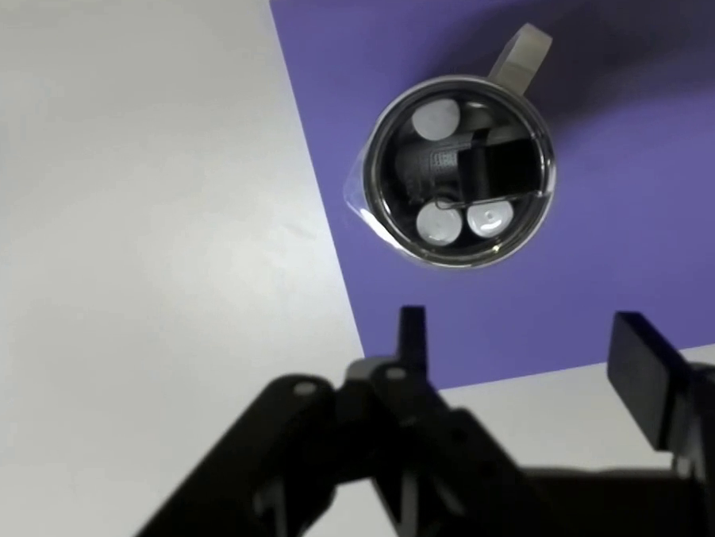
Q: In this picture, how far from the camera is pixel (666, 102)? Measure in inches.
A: Around 12.6 in.
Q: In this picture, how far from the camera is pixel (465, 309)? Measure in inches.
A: Around 14.9 in.
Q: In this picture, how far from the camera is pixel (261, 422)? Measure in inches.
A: Around 4.2 in.
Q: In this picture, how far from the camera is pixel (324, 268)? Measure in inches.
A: Around 15.1 in.
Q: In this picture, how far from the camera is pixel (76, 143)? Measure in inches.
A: Around 14.9 in.
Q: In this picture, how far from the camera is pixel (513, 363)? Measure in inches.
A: Around 15.2 in.
